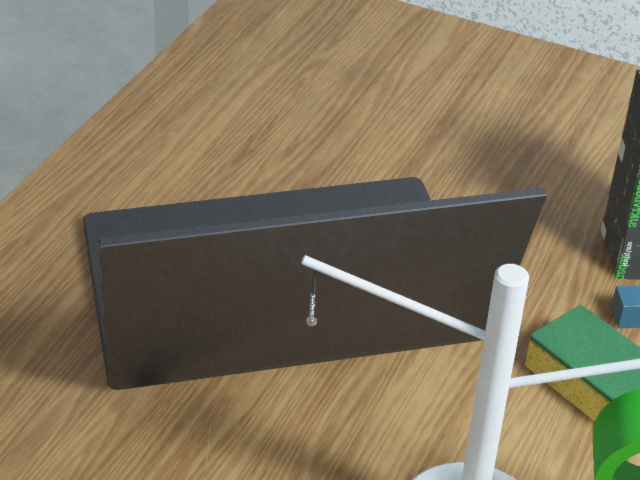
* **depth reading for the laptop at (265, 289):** 108 cm
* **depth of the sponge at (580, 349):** 117 cm
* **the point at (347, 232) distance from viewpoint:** 103 cm
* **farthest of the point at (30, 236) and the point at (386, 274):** the point at (30, 236)
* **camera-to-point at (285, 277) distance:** 107 cm
